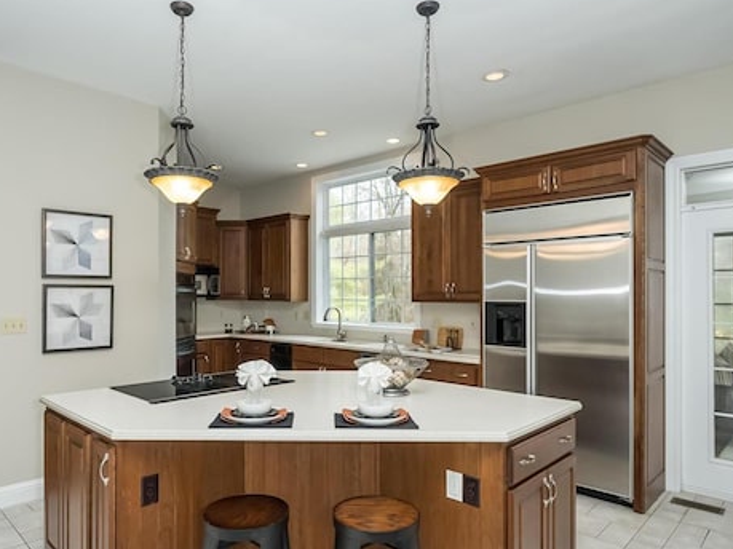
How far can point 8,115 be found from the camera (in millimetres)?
3204

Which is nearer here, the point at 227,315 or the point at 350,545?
the point at 350,545

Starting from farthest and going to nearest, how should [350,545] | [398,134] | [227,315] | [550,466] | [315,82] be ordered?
1. [227,315]
2. [398,134]
3. [315,82]
4. [550,466]
5. [350,545]

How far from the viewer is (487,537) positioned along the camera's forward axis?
1915mm

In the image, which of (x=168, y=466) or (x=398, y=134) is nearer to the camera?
(x=168, y=466)

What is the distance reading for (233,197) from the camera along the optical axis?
724 cm

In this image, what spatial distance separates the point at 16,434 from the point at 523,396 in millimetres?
3164

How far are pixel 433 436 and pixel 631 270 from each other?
88.7 inches

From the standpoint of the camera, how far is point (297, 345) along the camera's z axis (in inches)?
220

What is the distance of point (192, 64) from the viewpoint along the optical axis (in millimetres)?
3340

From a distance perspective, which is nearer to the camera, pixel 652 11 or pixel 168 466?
pixel 168 466

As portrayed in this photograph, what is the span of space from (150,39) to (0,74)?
1.11 metres

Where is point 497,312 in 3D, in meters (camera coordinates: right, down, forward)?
(0.98, 0.29, 3.99)

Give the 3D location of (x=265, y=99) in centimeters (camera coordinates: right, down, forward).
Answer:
(-79, -136, 400)

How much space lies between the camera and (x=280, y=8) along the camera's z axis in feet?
8.95

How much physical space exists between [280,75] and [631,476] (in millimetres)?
3521

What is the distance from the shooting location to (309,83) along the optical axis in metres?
3.71

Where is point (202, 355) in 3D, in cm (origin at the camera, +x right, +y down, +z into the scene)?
(-196, 96, 594)

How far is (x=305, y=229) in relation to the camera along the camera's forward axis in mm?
6369

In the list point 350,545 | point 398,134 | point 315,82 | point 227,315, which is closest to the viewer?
point 350,545

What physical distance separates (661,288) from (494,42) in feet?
6.68

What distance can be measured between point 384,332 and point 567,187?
2481 millimetres

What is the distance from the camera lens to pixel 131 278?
12.5 ft
